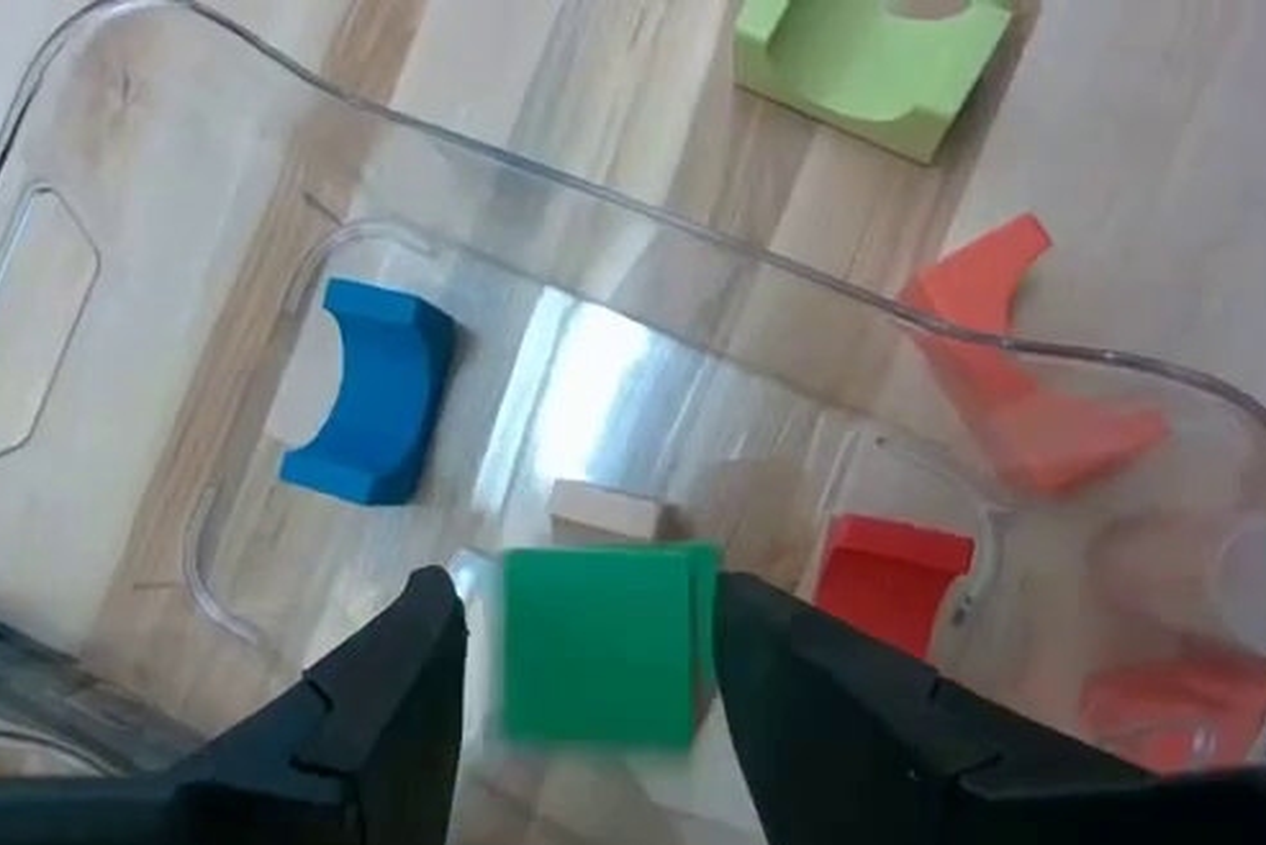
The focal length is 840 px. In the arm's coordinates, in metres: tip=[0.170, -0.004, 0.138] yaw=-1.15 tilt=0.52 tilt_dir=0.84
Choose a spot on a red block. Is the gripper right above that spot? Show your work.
Red block: at (892, 579)
Going straight down, the gripper lands at: (657, 591)
Gap right in the image ≈ 0.059 m
Gap up in the image ≈ 0.003 m
Image right, in the arm's axes = (cos(yaw), sin(yaw)) = (cos(-1.15), sin(-1.15)) = (0.408, -0.913)
Image up, in the arm's axes = (-sin(yaw), cos(yaw)) = (0.913, 0.408)
Move = gap right · image right + gap up · image up = 0.059 · (0.408, -0.913) + 0.003 · (0.913, 0.408) = (0.027, -0.053) m
Target = tip + move = (0.170, -0.004) + (0.027, -0.053) = (0.197, -0.057) m
Length of the move = √(0.027² + (-0.053)²) = 0.059 m
Lined up (within 0.02 m)? 0.059 ≥ 0.02, so no
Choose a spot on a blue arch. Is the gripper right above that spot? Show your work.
Blue arch: at (368, 386)
Going straight down, the gripper lands at: (657, 591)
Gap right in the image ≈ -0.081 m
Gap up in the image ≈ 0.061 m
Image right, in the arm's axes = (cos(yaw), sin(yaw)) = (cos(-1.15), sin(-1.15)) = (0.408, -0.913)
Image up, in the arm's axes = (-sin(yaw), cos(yaw)) = (0.913, 0.408)
Move = gap right · image right + gap up · image up = -0.081 · (0.408, -0.913) + 0.061 · (0.913, 0.408) = (0.023, 0.099) m
Target = tip + move = (0.170, -0.004) + (0.023, 0.099) = (0.193, 0.095) m
Length of the move = √(0.023² + 0.099²) = 0.102 m
Lined up (within 0.02 m)? 0.102 ≥ 0.02, so no
